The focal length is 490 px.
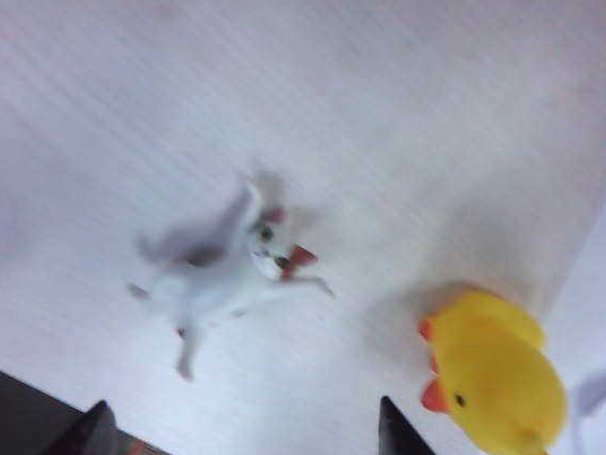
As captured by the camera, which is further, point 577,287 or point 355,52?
point 577,287

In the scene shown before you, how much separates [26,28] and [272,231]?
0.304 feet

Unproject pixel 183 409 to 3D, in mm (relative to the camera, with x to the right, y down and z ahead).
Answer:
(-46, 70, 191)

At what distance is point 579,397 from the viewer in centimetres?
20.7

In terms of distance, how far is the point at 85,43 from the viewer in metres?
0.14

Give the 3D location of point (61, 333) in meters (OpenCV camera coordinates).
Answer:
(-0.085, 0.037, 0.173)

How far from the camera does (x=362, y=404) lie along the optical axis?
0.650ft

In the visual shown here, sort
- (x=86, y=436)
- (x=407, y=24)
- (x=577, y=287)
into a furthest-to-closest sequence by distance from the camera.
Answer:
(x=577, y=287)
(x=407, y=24)
(x=86, y=436)

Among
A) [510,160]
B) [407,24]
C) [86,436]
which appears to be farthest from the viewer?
[510,160]

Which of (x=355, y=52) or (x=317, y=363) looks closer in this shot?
(x=355, y=52)

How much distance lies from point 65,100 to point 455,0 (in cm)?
11.8

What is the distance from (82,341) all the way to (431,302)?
12.7cm

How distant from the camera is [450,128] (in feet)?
0.52

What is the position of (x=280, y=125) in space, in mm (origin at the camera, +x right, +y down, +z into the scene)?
(-7, -32, 151)

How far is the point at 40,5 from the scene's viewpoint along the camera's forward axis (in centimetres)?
13.2

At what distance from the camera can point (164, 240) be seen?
162 millimetres

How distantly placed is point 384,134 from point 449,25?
0.04 metres

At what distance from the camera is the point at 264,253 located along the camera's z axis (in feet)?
0.55

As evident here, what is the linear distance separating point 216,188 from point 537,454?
119mm

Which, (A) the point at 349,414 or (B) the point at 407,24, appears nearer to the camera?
(B) the point at 407,24

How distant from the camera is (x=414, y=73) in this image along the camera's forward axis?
14.9 cm

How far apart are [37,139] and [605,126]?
0.18 meters

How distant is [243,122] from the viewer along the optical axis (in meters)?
0.15
